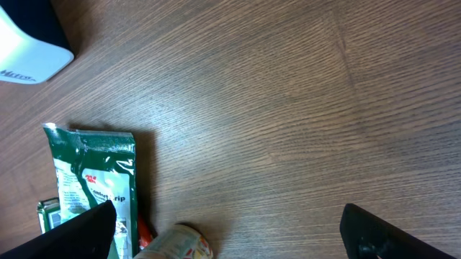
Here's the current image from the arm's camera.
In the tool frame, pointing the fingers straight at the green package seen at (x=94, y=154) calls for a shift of 14 cm left and 6 cm down.
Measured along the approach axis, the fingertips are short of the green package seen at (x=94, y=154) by 14 cm.
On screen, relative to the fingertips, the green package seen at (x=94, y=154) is higher.
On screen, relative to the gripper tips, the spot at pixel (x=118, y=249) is lower.
